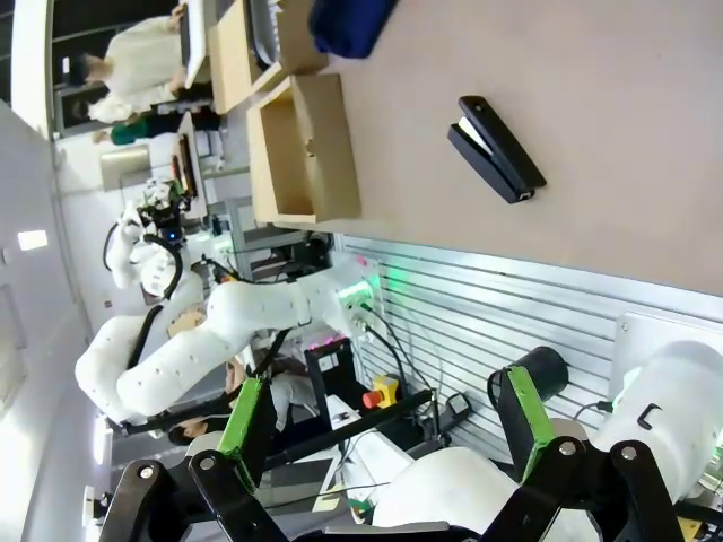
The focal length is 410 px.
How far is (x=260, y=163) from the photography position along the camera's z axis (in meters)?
0.824

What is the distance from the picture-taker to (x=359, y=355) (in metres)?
1.168

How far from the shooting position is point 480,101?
388 millimetres

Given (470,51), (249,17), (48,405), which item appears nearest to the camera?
(470,51)

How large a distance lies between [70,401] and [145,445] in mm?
980

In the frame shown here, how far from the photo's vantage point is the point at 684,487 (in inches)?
10.05

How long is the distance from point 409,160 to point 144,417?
756mm

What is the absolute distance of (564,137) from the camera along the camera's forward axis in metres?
0.328

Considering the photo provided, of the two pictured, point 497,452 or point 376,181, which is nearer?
point 376,181

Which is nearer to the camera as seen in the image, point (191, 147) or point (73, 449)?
point (191, 147)

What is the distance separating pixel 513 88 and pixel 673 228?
0.203 metres

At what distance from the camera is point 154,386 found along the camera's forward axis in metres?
0.762

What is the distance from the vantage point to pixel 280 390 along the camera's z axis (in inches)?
105.88

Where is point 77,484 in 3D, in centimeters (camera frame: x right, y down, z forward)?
(-247.6, 179.0, 265.0)

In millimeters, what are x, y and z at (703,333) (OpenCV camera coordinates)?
(380, 60, 343)

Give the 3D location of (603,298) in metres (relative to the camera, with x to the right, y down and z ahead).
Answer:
(0.312, 0.025, 0.468)

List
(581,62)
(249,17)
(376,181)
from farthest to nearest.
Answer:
(249,17), (376,181), (581,62)

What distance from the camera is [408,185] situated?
0.551 meters

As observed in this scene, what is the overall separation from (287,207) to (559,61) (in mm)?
596

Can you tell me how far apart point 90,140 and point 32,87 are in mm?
1275

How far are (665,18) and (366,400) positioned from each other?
956 mm

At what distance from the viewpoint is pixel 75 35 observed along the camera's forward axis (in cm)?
410.0
